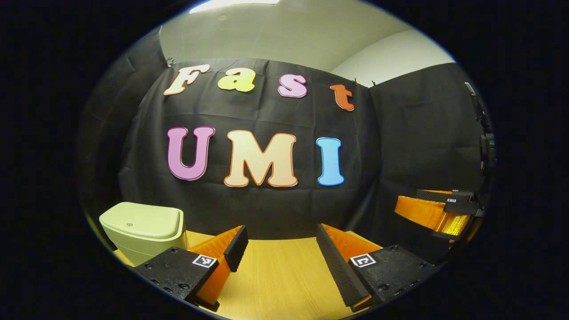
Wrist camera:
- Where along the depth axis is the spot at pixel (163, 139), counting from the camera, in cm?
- about 55.4 centimeters
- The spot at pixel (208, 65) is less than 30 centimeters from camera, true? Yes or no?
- no
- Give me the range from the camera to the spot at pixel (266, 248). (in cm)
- about 53.6 centimeters
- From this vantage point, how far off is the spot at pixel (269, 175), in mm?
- about 657 millimeters
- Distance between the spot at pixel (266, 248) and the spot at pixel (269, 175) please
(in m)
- about 0.396 meters
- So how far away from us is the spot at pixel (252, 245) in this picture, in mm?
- about 544 millimeters
